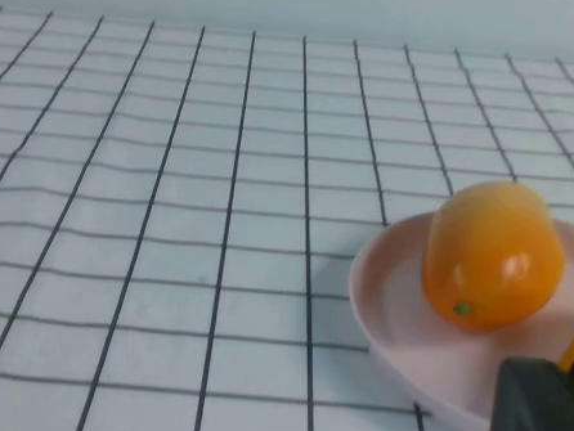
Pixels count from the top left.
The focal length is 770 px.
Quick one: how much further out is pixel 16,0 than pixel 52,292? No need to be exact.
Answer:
0.37 meters.
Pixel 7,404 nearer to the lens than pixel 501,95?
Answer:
Yes.
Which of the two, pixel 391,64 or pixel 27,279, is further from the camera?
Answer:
Pixel 391,64.
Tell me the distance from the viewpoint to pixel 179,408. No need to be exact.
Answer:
0.34 meters.
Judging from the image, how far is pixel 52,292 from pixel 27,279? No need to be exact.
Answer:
0.02 meters.
